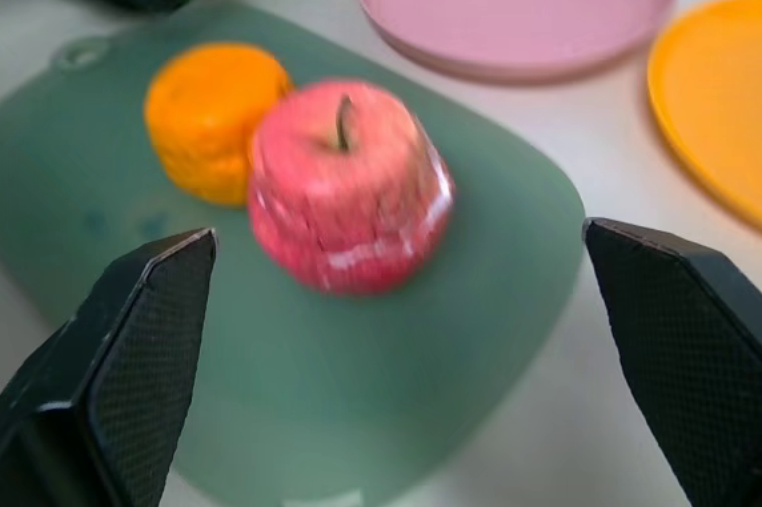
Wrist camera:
**Is the apple at 345,181 more than 0.1 m wide, edge to edge?
A: No B: Yes**
A: No

**Give me the depth of the apple at 345,181.
A: 0.300 m B: 0.171 m**
B: 0.171 m

